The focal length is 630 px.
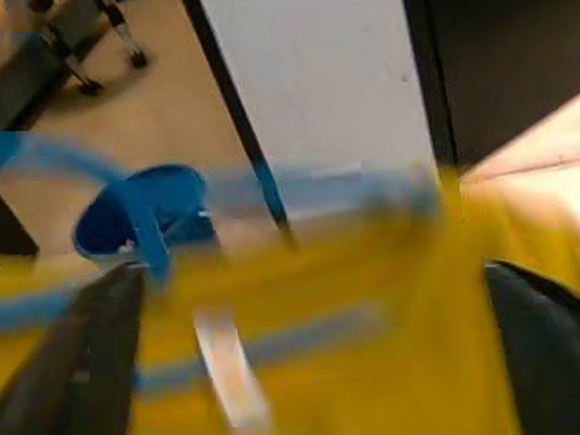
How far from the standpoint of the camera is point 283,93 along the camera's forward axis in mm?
1140

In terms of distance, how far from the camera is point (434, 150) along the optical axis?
1.194 metres

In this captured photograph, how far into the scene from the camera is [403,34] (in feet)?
3.421

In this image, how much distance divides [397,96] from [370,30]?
13.6cm

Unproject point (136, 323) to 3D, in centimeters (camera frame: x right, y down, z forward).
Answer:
(-2.6, 1.8, 10.4)

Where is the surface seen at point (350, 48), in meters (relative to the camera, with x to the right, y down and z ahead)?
(0.102, -0.289, 1.068)

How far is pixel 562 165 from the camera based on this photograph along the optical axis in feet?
4.264

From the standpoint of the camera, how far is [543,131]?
139.2 centimetres

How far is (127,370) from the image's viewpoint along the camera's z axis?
9.9cm

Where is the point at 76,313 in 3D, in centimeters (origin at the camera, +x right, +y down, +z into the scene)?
(-3.2, 1.4, 9.2)

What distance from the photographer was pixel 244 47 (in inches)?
42.70

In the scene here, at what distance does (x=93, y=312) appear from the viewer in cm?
9.2

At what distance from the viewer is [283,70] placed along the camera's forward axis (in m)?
1.108

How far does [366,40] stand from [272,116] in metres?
0.229
